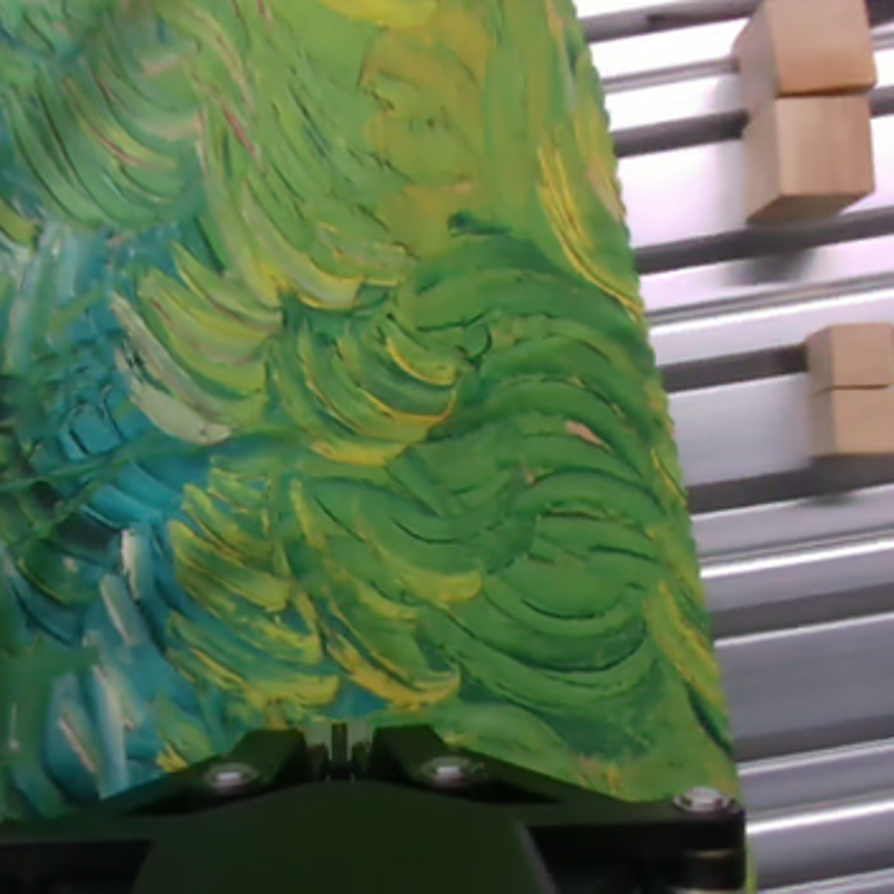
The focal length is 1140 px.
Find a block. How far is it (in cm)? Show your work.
Location: (804, 145)
Edge pixels: (742, 164), (871, 153)
Apparent size = √((871 − 742)² + (164 − 153)²) = 129 px
Actual size ≈ 3.9 cm
Depth = focal length × actual size / apparent size = 1140 × 3.9 / 129 = 34.5 cm
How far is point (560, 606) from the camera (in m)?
0.363
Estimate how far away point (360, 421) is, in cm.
36.7
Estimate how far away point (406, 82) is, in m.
0.378
